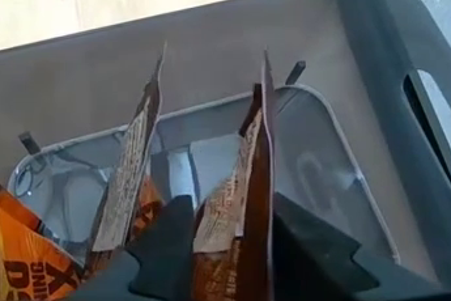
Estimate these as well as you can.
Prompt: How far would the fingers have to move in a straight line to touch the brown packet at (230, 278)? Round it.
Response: 1 inch

